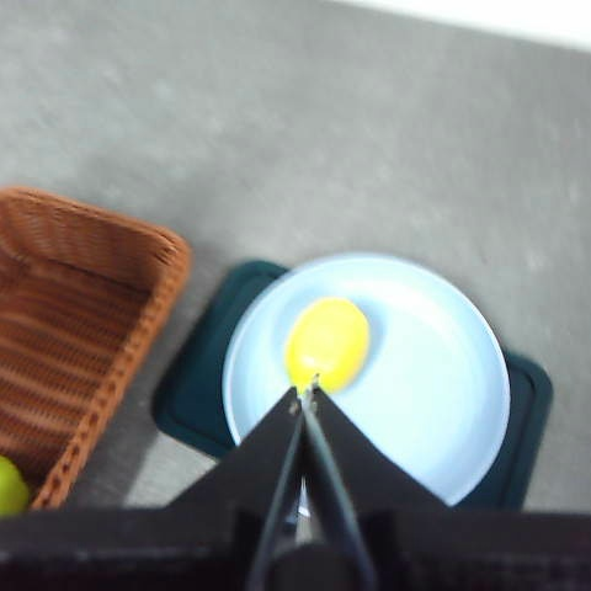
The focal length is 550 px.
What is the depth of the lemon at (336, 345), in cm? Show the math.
Real size: about 5.8 cm
Endpoints: (286, 345), (368, 345)
Size in the image = 368 - 286 = 82 px
Distance = focal length * real size / size in the image = 550 * 5.8 / 82 = 38.9 cm
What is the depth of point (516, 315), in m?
0.442
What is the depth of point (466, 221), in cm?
49.1
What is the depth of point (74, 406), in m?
0.418
